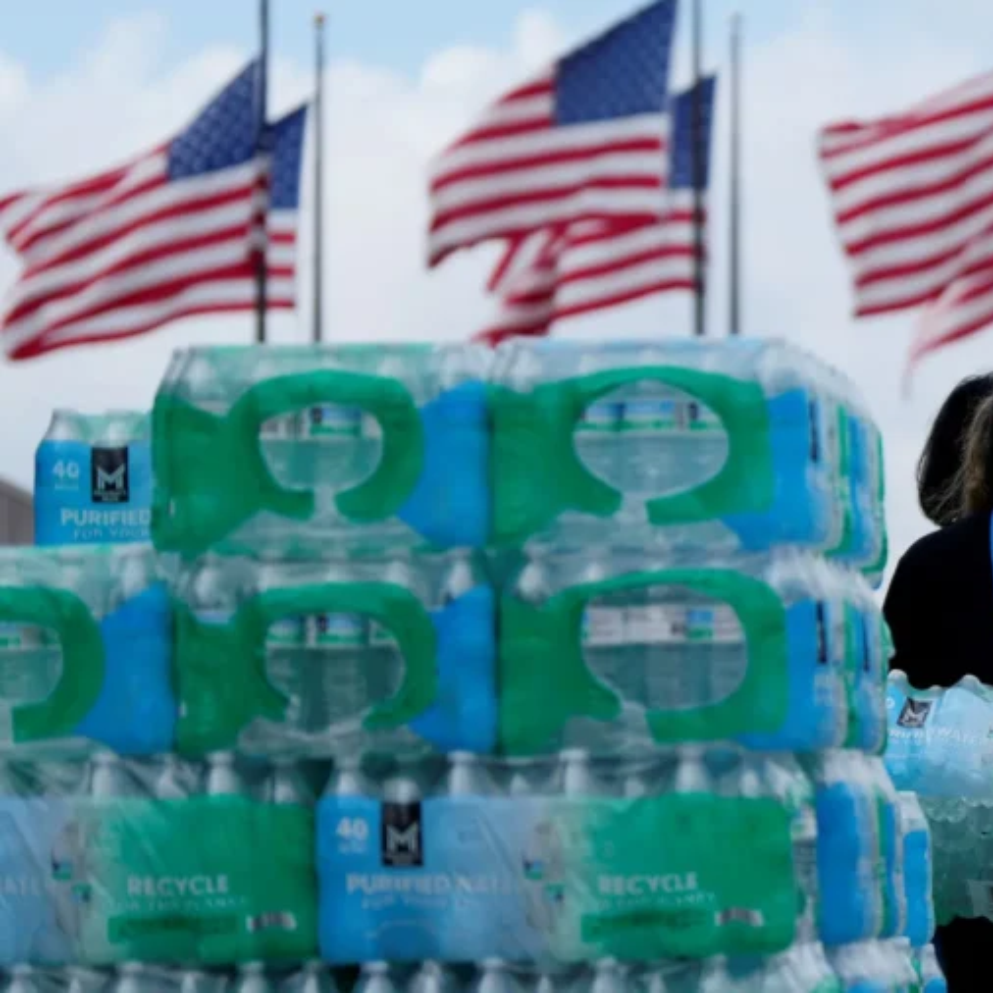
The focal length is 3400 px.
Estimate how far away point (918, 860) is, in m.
7.348
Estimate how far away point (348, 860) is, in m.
6.578
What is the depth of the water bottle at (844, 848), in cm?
676.2
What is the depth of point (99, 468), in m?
8.297
